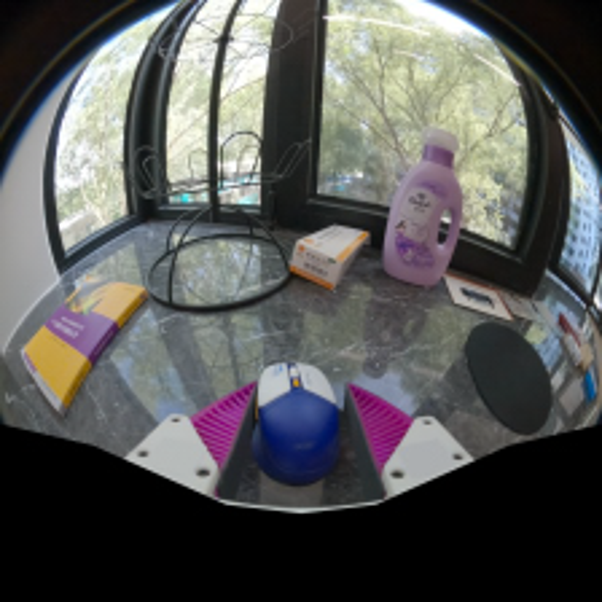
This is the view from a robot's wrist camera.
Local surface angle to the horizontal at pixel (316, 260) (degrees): 86
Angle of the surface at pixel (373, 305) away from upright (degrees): 90
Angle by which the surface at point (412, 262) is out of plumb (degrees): 0
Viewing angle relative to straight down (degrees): 54
